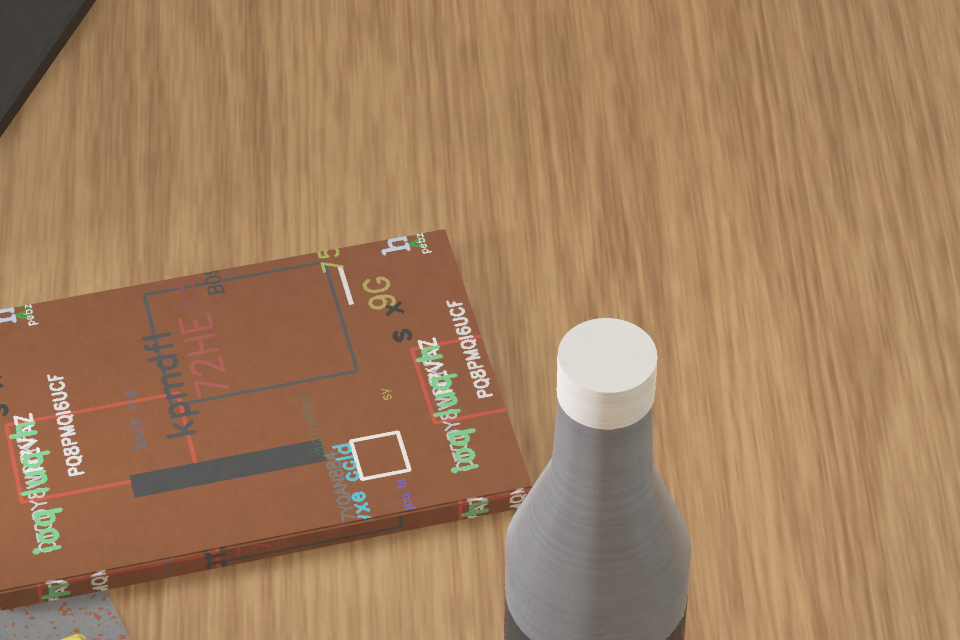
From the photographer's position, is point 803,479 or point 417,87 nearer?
point 803,479

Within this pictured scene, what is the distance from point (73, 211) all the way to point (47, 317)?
0.232 feet

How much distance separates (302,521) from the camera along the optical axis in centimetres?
120.5

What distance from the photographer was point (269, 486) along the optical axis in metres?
1.217

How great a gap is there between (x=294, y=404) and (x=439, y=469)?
0.065 m

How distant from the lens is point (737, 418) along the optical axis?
1255 millimetres

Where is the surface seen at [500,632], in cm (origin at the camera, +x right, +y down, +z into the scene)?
(0.8, 11.5, 118.6)

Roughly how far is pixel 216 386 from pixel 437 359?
0.285 ft

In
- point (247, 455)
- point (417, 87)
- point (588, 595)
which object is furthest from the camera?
point (417, 87)

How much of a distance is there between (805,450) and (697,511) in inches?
2.07

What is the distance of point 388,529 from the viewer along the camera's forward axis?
47.76 inches

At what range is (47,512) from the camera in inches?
47.56

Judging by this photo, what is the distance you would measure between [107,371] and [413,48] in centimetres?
22.9

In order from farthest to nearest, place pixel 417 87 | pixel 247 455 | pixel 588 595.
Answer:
pixel 417 87
pixel 247 455
pixel 588 595

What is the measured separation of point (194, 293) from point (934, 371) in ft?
0.969

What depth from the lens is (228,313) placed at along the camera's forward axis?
127.6 cm

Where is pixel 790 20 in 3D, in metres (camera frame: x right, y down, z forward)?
(0.136, -0.131, 1.408)

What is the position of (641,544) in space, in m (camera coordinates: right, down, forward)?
(0.051, 0.070, 1.009)

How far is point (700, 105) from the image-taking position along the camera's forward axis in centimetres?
137.2

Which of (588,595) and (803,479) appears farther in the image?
(803,479)

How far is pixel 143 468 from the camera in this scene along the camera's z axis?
1222mm

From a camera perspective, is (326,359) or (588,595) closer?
(588,595)

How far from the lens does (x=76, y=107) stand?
137.1cm
